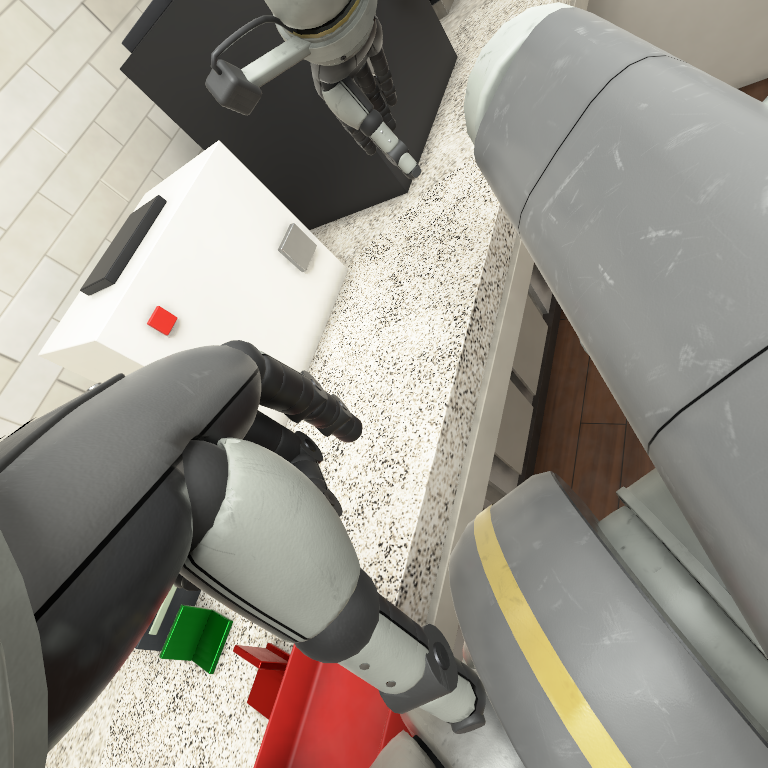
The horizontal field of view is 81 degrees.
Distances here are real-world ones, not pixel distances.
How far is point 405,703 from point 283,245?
2.451 ft

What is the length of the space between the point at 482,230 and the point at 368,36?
1.453ft

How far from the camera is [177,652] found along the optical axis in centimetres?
60.6

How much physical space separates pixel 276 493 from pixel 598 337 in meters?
0.117

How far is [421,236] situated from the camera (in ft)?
2.609

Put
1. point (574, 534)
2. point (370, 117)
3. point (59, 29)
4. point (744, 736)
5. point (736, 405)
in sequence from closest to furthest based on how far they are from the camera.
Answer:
point (736, 405)
point (744, 736)
point (574, 534)
point (370, 117)
point (59, 29)

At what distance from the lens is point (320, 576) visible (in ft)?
0.259

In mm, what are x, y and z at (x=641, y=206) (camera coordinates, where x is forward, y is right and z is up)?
(136, 78, 54)

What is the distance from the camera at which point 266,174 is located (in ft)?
3.160

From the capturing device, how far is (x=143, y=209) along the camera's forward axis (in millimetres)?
699

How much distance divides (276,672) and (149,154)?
1166mm

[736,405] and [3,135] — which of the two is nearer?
[736,405]

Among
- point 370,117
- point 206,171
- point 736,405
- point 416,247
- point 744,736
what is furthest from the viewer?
point 416,247

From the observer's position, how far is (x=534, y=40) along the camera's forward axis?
0.681ft

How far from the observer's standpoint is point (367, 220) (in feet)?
3.089

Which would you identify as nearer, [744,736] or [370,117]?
[744,736]

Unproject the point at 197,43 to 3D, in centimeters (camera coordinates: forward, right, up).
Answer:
(74.1, -30.6, 55.9)

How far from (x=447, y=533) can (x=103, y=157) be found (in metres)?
1.113

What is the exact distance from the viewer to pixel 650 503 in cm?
22.5

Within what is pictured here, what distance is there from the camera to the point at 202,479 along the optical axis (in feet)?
0.234

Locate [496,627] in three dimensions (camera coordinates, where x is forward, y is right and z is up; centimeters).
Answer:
(19.7, 4.9, -10.6)

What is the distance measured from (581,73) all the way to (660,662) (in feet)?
0.724
